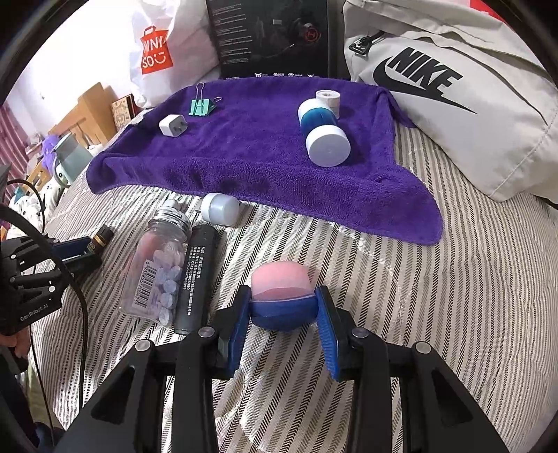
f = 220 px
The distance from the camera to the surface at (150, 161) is 16 cm.
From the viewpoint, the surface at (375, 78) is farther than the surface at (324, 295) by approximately 10 cm.
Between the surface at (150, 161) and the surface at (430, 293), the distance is 25 cm.
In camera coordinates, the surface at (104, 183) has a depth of 21 cm.
